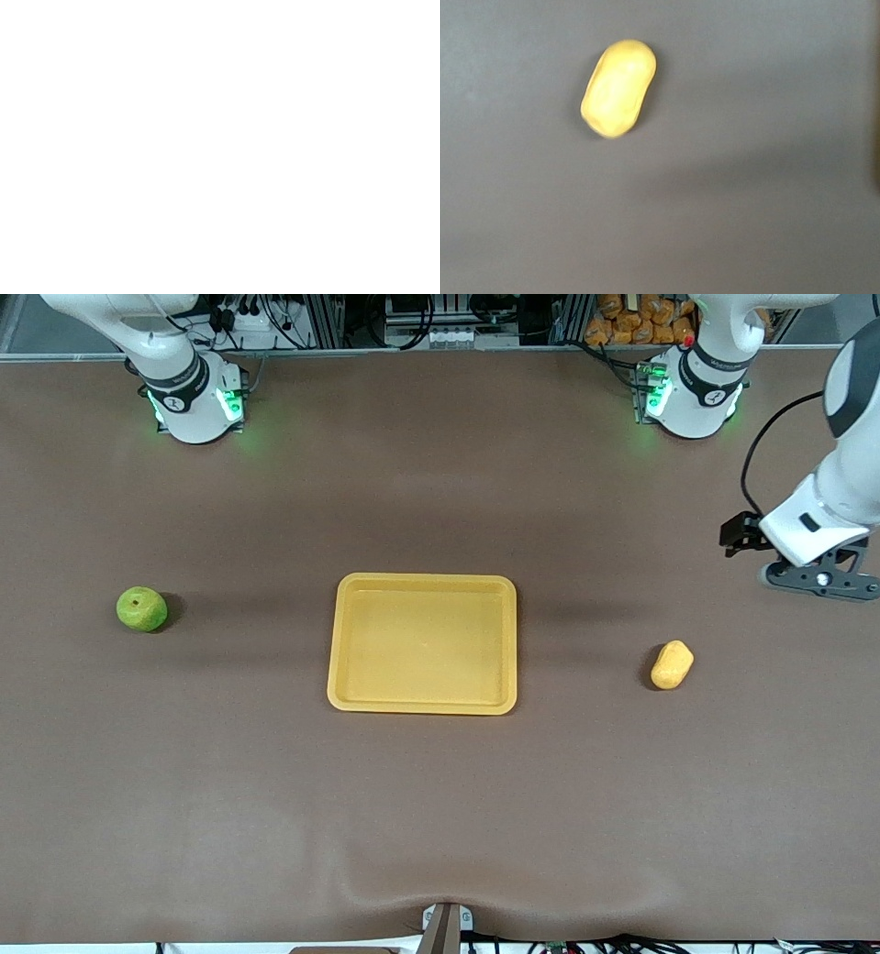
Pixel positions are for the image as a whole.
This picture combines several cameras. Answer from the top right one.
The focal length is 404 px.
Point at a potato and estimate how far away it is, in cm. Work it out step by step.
Position in the image: (618, 87)
Edges: (599, 134), (636, 40)
Span in pixels = √((636 - 599)² + (134 - 40)²) = 101 px
True span ≈ 9.5 cm
Depth = focal length · true span / span in pixels = 404 · 9.5 / 101 = 38.0 cm
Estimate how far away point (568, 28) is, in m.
0.405
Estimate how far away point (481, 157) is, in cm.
44.7
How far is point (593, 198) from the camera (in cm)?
45.2
